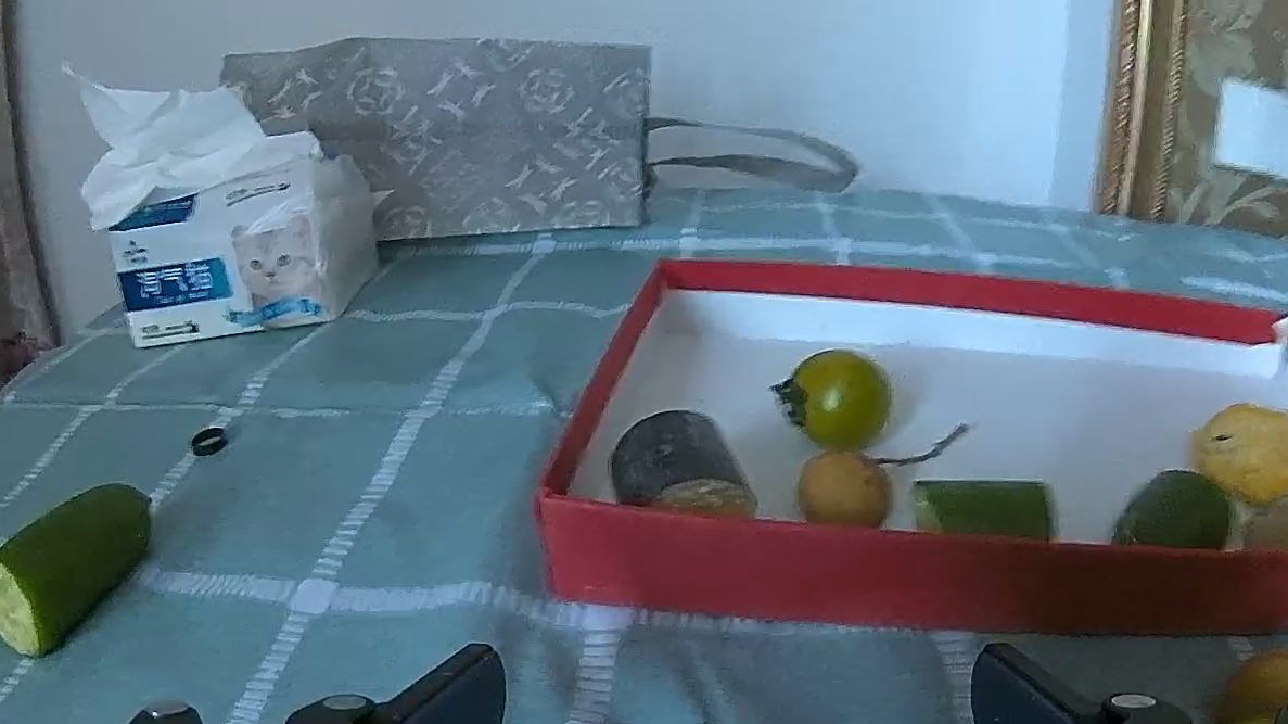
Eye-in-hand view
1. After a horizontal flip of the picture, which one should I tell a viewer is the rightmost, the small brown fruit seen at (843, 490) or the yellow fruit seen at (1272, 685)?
the small brown fruit
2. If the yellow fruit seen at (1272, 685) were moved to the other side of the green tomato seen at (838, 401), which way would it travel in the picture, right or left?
left
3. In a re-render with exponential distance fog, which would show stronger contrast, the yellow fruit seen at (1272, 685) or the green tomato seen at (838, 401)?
the yellow fruit
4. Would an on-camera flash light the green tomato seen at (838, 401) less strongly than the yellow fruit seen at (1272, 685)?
yes
